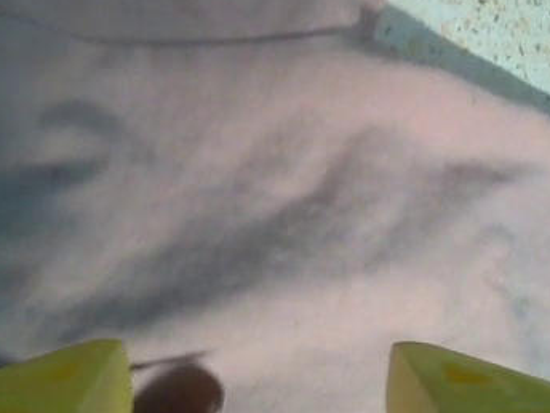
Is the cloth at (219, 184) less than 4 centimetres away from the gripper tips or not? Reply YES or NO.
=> NO
